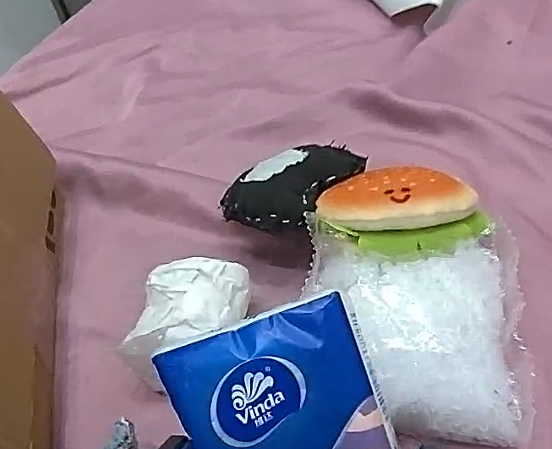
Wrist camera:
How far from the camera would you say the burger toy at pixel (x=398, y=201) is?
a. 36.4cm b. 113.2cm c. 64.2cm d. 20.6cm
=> d
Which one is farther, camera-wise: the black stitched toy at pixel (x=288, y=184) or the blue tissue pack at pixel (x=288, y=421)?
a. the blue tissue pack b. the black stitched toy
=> b
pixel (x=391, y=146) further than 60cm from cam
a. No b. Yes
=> a
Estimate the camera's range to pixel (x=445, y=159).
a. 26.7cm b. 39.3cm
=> a
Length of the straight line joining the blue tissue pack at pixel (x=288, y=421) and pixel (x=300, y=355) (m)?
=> 0.014m
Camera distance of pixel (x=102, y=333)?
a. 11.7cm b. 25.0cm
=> b
